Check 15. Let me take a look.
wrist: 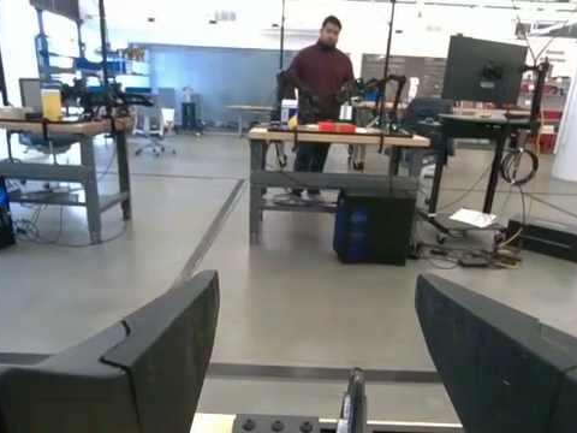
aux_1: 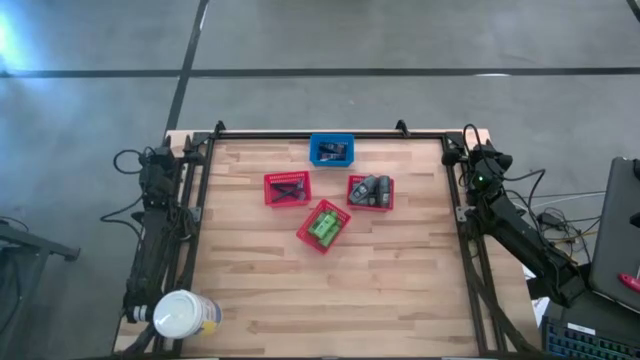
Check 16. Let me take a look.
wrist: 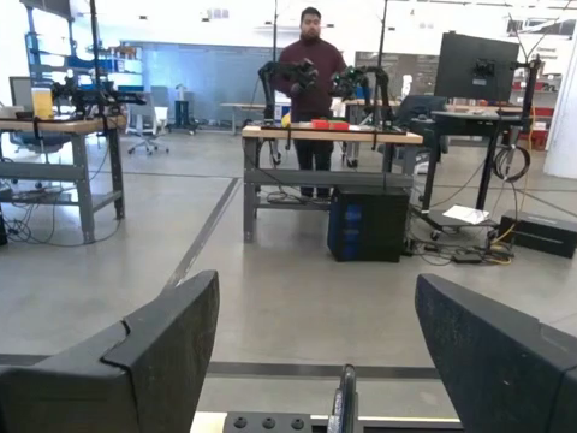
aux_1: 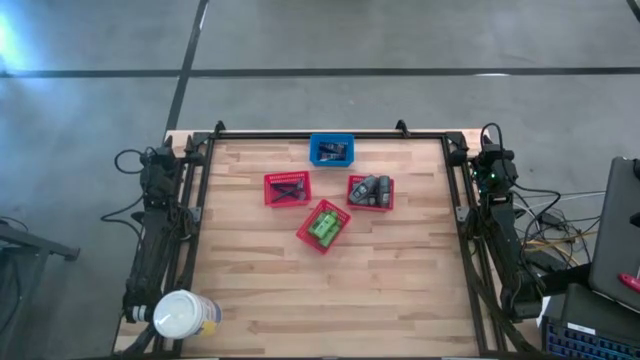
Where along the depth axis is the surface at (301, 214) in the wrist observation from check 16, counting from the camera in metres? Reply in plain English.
Relative to the camera, the surface at (301, 214) in the wrist observation from check 16 sits at a depth of 3.02 metres.
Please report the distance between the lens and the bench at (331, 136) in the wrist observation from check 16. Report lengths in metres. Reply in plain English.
The bench at (331, 136) in the wrist observation from check 16 appears at a camera distance of 2.11 metres.
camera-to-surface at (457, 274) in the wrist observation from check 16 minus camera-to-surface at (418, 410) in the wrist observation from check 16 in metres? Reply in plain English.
Taking the surface at (418, 410) in the wrist observation from check 16 as the reference, the surface at (457, 274) in the wrist observation from check 16 is farther away by 0.86 metres.
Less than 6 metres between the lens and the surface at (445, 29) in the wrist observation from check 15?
yes
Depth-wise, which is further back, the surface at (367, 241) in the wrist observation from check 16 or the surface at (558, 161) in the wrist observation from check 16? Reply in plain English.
Of the surface at (367, 241) in the wrist observation from check 16 and the surface at (558, 161) in the wrist observation from check 16, the more remote from the camera is the surface at (558, 161) in the wrist observation from check 16.
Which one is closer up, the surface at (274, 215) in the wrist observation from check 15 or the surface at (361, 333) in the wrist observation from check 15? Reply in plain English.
The surface at (274, 215) in the wrist observation from check 15 and the surface at (361, 333) in the wrist observation from check 15 differ in depth, and the closer of them is the surface at (361, 333) in the wrist observation from check 15.
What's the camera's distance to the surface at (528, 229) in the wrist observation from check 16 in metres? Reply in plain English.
The camera sees the surface at (528, 229) in the wrist observation from check 16 at a depth of 2.44 metres.
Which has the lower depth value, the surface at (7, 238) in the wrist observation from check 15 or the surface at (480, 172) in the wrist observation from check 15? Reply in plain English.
Of the surface at (7, 238) in the wrist observation from check 15 and the surface at (480, 172) in the wrist observation from check 15, nearest the camera position is the surface at (7, 238) in the wrist observation from check 15.
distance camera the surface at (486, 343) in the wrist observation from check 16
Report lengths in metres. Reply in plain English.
The camera sees the surface at (486, 343) in the wrist observation from check 16 at a depth of 0.08 metres.
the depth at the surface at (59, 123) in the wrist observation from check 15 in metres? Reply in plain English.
The surface at (59, 123) in the wrist observation from check 15 sits 2.47 metres from the camera.
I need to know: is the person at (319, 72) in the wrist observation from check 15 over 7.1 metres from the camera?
no
